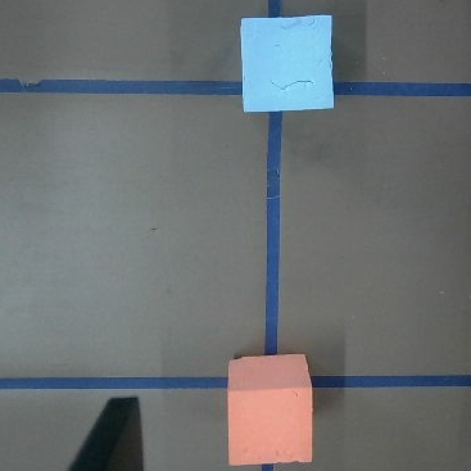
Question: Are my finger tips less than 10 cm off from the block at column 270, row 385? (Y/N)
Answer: N.

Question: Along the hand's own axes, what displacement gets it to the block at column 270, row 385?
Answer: Left 1.6 cm, down 11.2 cm, forward 26.3 cm.

